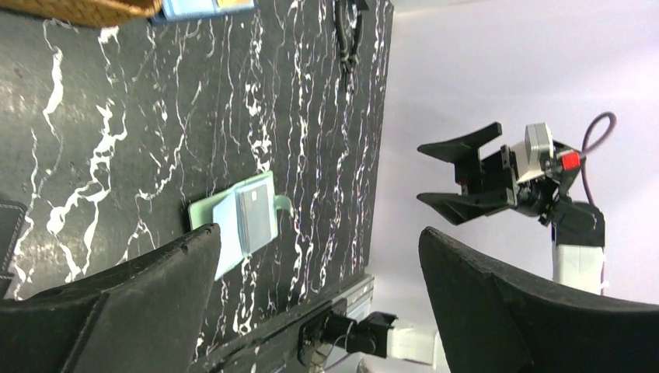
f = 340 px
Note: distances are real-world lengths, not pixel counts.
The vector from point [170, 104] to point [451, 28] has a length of 783 mm.
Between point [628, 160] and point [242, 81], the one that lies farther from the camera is point [628, 160].
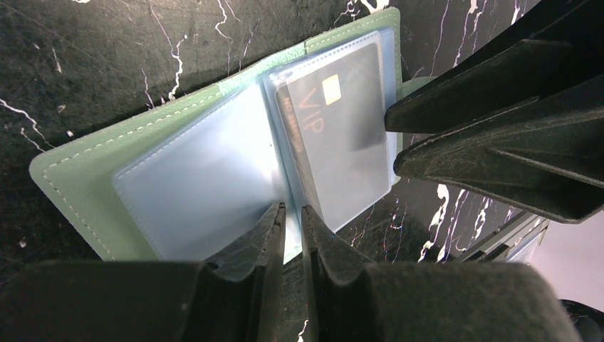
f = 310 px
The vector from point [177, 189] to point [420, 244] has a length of 232 mm.
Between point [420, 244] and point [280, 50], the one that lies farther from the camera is point [420, 244].
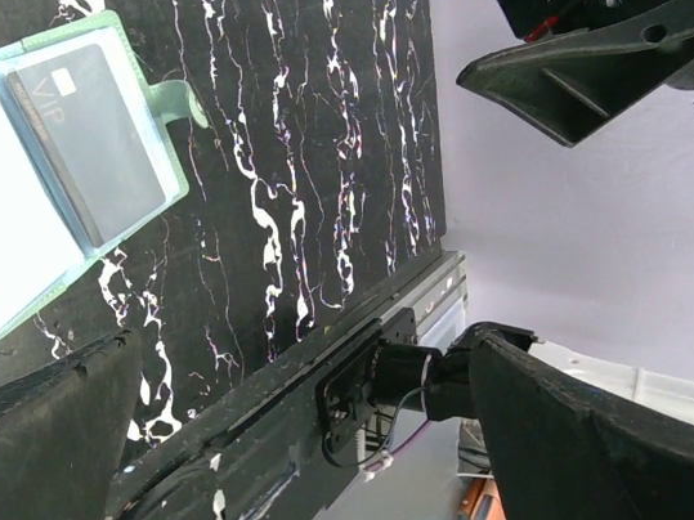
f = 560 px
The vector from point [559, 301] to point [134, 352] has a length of 688 mm.
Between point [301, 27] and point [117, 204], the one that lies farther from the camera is point [301, 27].
